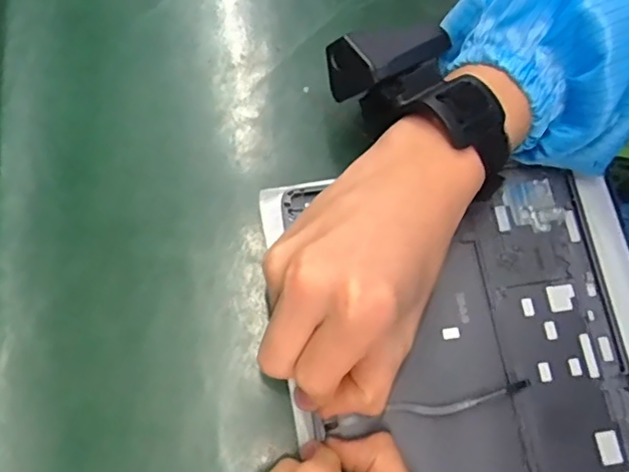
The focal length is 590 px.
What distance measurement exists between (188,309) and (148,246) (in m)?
0.041

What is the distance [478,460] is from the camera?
0.301 meters

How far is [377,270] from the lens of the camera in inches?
9.37

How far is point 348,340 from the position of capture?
234mm

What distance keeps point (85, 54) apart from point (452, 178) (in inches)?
8.87

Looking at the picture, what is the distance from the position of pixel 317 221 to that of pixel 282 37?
0.156 meters

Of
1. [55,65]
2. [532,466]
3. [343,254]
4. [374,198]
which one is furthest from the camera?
[55,65]

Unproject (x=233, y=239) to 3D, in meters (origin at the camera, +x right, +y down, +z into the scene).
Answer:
(-0.044, 0.002, 0.323)

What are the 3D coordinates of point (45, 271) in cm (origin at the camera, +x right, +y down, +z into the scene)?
(-14.0, 1.8, 30.4)

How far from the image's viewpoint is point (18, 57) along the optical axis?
0.338m

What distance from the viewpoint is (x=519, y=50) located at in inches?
12.00

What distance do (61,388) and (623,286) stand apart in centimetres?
30.5

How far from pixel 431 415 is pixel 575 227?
135mm

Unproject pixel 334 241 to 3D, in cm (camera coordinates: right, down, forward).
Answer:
(0.8, 0.2, 25.0)

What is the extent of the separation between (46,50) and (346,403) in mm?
263

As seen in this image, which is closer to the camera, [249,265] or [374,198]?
[374,198]

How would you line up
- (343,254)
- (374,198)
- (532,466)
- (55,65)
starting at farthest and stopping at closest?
(55,65) > (532,466) > (374,198) > (343,254)

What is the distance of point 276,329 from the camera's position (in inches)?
9.85

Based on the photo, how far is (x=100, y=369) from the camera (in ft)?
0.956

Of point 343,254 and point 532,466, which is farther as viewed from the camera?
point 532,466

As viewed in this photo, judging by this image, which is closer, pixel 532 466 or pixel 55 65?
pixel 532 466

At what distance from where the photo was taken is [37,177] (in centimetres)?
31.6

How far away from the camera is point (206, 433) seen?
0.957 feet
